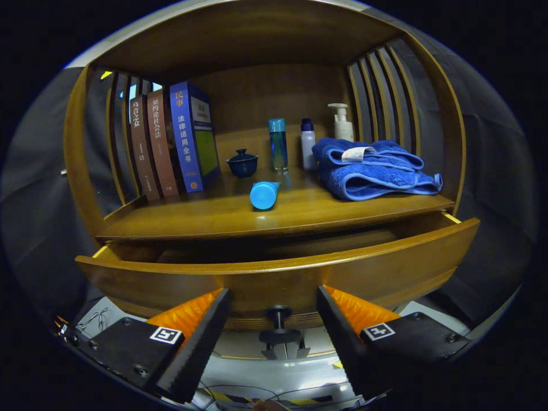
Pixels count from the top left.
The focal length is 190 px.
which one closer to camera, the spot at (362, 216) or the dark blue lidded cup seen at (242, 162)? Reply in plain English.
The spot at (362, 216) is closer.

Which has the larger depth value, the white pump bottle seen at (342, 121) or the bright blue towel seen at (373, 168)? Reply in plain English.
Probably the white pump bottle.

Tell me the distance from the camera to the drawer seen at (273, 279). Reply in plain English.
Depth: 12.4 centimetres.

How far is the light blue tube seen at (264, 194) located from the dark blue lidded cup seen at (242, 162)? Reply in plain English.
Just about 19.5 centimetres.

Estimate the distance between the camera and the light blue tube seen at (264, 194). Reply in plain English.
The depth is 21.1 centimetres.

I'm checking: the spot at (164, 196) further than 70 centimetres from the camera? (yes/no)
no

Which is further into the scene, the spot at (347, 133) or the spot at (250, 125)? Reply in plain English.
I think the spot at (250, 125).

